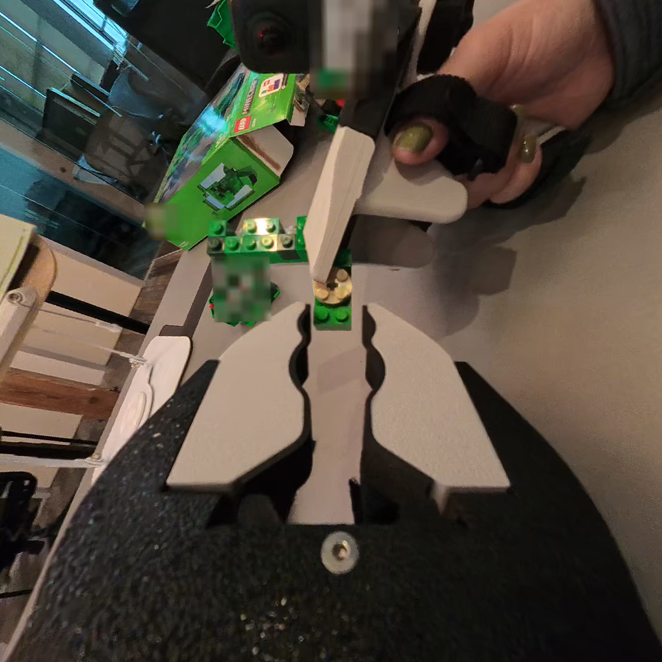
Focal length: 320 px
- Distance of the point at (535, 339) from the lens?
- Roughly 150 millimetres
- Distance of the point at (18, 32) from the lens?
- Roughly 3989 millimetres
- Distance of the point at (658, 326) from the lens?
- Roughly 122 millimetres
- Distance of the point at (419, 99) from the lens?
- Roughly 118 millimetres
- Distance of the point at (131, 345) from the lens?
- Roughly 3022 millimetres
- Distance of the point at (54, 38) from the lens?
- Roughly 4180 millimetres
